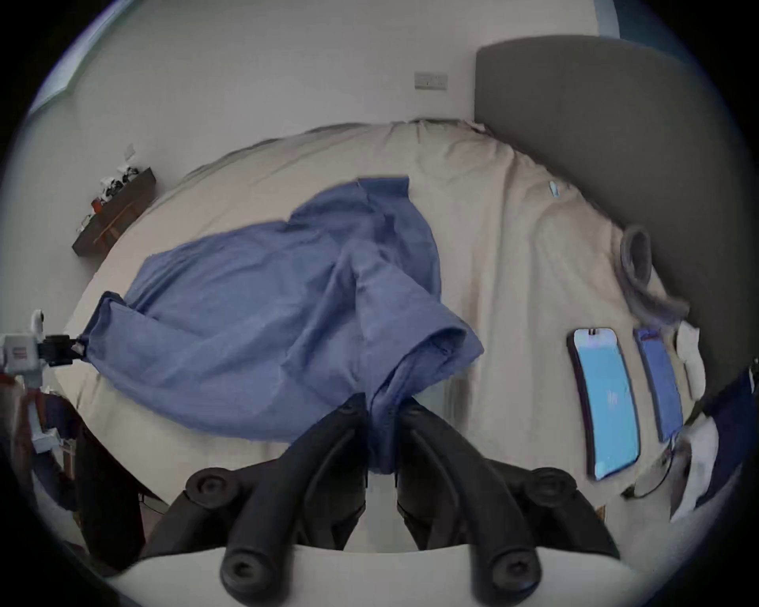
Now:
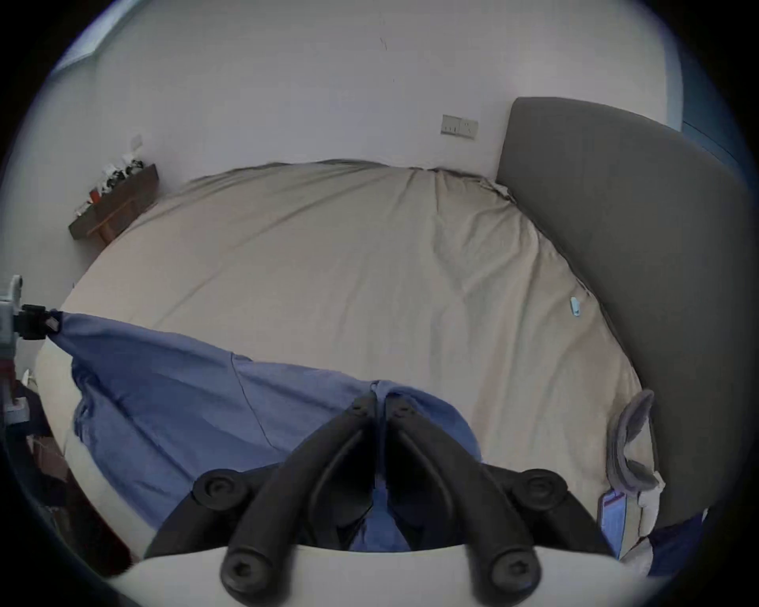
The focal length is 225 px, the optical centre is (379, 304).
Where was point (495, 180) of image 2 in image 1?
[472, 120]
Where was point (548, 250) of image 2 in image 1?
[525, 160]
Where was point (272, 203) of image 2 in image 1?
[272, 162]
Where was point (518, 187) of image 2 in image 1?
[493, 122]
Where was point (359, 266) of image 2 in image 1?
[355, 175]
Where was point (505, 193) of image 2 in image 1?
[483, 129]
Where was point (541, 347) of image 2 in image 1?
[523, 206]
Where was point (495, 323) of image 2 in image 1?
[476, 193]
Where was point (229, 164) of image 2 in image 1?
[223, 150]
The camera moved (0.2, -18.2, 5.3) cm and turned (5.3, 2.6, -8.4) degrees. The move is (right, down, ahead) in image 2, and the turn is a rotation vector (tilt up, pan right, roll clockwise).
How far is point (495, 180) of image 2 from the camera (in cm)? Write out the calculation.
In image 1: (472, 120)
Lens distortion: too large to triangulate
Depth: about 97.2 cm
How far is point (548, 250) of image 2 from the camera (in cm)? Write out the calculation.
In image 1: (525, 160)
Lens distortion: too large to triangulate
Depth: about 54.4 cm
